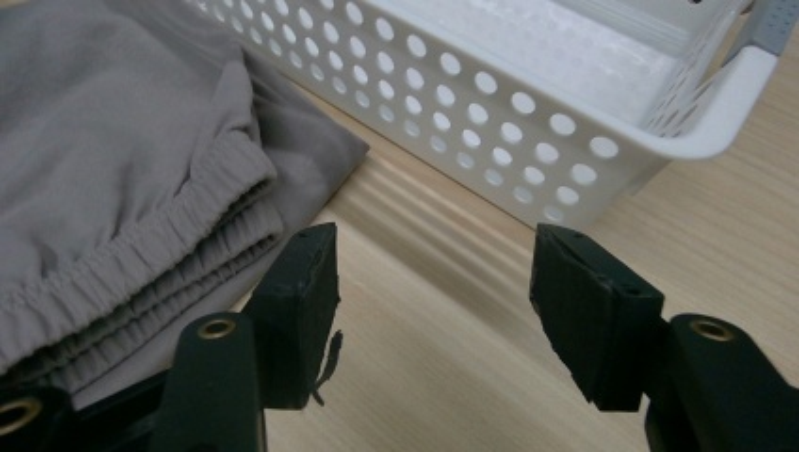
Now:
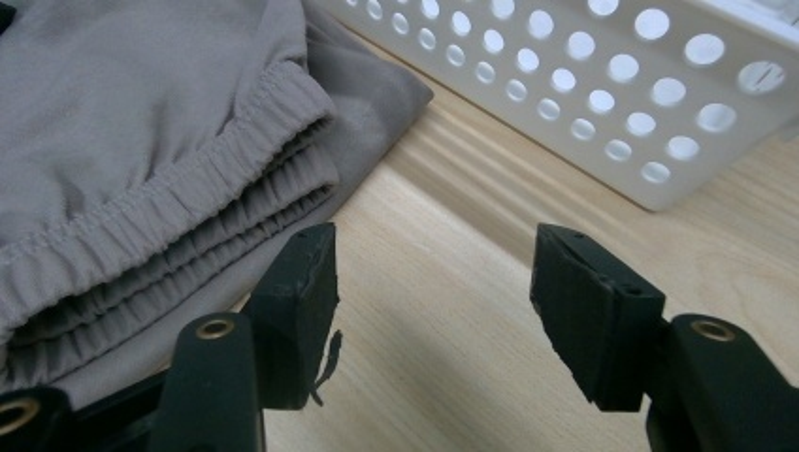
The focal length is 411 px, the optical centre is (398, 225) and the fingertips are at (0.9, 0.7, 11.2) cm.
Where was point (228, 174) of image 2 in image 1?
[183, 232]
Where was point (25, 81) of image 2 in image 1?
[2, 149]
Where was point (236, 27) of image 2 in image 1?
[197, 92]
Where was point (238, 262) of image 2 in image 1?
[196, 305]
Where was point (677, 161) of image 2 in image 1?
[566, 205]
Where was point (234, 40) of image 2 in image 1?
[195, 104]
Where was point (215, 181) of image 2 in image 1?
[172, 238]
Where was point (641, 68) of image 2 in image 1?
[524, 134]
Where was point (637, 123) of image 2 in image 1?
[532, 175]
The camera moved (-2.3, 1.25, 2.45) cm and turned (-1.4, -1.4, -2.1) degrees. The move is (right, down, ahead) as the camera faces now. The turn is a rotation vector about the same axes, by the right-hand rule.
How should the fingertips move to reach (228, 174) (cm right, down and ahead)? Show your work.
In image 1: (183, 232)
Lens distortion: small
Corrected for the turn = (183, 232) rotated by (1.4, 1.4, 2.1) degrees = (196, 214)
Shift in y = 214 - 174 = 40 px
Pixels from centre = 214 - 225 = -11 px
Depth = (focal length * move down - pixels from centre * move ahead) / shift = (411 * 1.25 - (-11) * 2.45) / 40 = (513.75 - (-26.95)) / 40 = 540.7 / 40 = 13.5 cm
Right of the camera = (x - centre x) * depth / focal length = (228 - 398) * 13.5 / 411 = -5.6 cm
Down from the camera = (y - centre y) * depth / focal length = (174 - 225) * 13.5 / 411 = -1.7 cm
From the fingertips = (right, down, depth) - fingertips = (-5.6, -1.7, 13.5) - (0.9, 0.7, 11.2) = (-6.5, -2.4, 2.3) cm
Between the fingers? no
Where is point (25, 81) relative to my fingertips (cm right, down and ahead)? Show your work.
In image 1: (2, 149)
Lens distortion: small
Corrected for the turn = (2, 149) rotated by (1.4, 1.4, 2.1) degrees = (22, 126)
Shift in y = 126 - 81 = 45 px
Pixels from centre = 126 - 225 = -99 px
Depth = (focal length * move down - pixels from centre * move ahead) / shift = (411 * 1.25 - (-99) * 2.45) / 45 = (513.75 - (-242.55)) / 45 = 756.3 / 45 = 16.8 cm
Right of the camera ≈ -15.4 cm
Down from the camera ≈ -5.9 cm
From the fingertips = (right, down, depth) - fingertips = (-15.4, -5.9, 16.8) - (0.9, 0.7, 11.2) = (-16.3, -6.6, 5.6) cm
Between the fingers? no
